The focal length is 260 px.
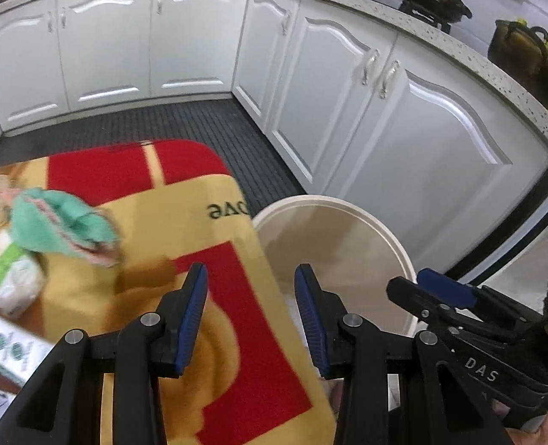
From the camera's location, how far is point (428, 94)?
1.488 ft

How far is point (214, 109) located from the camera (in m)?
1.298

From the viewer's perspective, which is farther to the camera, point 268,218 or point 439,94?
point 439,94

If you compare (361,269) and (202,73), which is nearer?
(361,269)

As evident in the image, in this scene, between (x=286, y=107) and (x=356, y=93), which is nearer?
(x=356, y=93)

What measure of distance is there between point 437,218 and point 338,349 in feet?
1.908

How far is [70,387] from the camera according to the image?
0.042 m

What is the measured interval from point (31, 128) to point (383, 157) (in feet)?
5.313

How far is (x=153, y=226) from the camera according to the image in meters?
0.218

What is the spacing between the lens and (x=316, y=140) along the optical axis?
0.858m

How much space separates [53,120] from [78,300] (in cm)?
138.9

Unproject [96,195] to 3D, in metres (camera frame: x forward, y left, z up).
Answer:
(0.220, 0.179, 0.026)

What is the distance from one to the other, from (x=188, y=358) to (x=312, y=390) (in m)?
0.141

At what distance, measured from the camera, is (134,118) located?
1.114 metres

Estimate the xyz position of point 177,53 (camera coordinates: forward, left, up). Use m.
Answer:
(1.034, 0.462, 0.836)

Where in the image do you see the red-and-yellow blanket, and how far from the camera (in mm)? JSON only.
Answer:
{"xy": [185, 253], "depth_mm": 213}

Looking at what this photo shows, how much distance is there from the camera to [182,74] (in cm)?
114.9

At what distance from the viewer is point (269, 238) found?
39.0 cm
